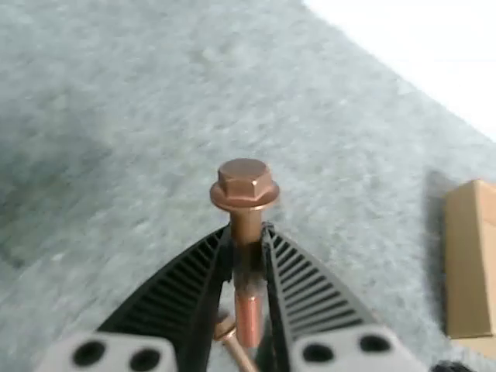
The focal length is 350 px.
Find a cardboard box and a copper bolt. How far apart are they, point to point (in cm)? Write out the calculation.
Cardboard box: pixel (470, 204), depth ≈ 33.3 cm
Copper bolt: pixel (225, 332), depth ≈ 22.2 cm
Offset in the image plane ≈ 23.9 cm
Depth offset = 33.3 − 22.2 = 11.1 cm
Total distance = √(offset in the image plane² + depth offset²) = √(23.9² + 11.1²) = 26.4 cm
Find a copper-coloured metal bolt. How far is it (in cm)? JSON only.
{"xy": [245, 189], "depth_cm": 10.3}
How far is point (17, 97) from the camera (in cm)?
23.7
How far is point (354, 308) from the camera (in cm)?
8.6
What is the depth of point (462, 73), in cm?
40.9
